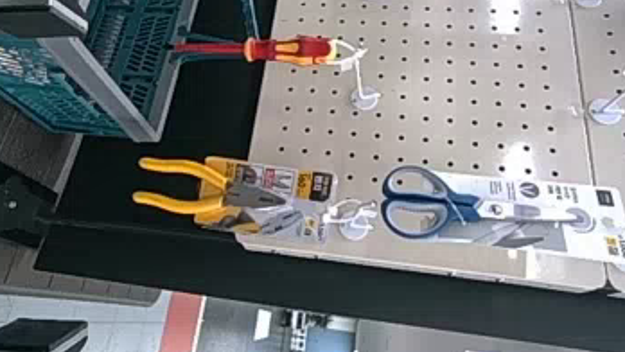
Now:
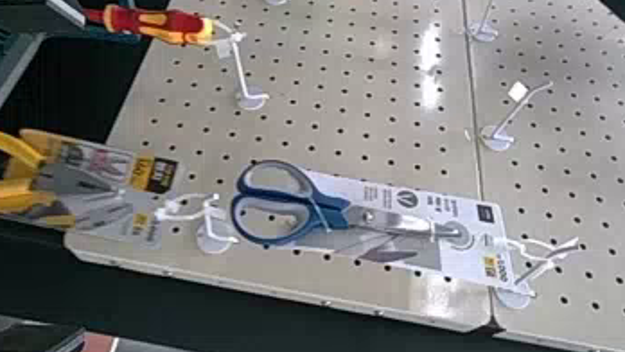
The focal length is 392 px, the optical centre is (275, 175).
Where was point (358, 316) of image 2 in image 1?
[481, 283]
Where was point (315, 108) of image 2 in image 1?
[424, 101]
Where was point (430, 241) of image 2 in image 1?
[554, 227]
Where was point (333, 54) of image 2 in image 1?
[434, 44]
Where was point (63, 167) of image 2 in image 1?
[245, 187]
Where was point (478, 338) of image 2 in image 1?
[593, 297]
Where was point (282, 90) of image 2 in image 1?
[392, 86]
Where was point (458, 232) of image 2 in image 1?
[580, 217]
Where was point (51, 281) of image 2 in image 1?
[225, 266]
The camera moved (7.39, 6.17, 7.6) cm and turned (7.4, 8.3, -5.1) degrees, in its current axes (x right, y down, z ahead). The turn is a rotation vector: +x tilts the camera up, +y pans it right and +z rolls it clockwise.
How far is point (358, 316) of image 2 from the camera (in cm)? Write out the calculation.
Same point in image 1: (481, 283)
Lens distortion: small
Corrected for the turn = (481, 283) rotated by (-7.4, -8.3, 5.1) degrees = (409, 347)
Parallax in x = 409 - 358 = 51 px
Pixels from centre = 409 - 275 = 134 px
Depth = (focal length * move right - pixels from centre * move ahead) / parallax = (392 * 7.39 - 134 * 7.6) / 51 = (2896.88 - 1018.4) / 51 = 1878.48 / 51 = 36.8 cm
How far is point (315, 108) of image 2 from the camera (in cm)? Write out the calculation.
Same point in image 1: (424, 101)
Lens distortion: small
Corrected for the turn = (424, 101) rotated by (-7.4, -8.3, 5.1) degrees = (364, 165)
Parallax in y = 165 - 108 = 57 px
Pixels from centre = 165 - 175 = -10 px
Depth = (focal length * move down - pixels from centre * move ahead) / parallax = (392 * 6.17 - (-10) * 7.6) / 57 = (2418.64 - (-76)) / 57 = 2494.64 / 57 = 43.8 cm
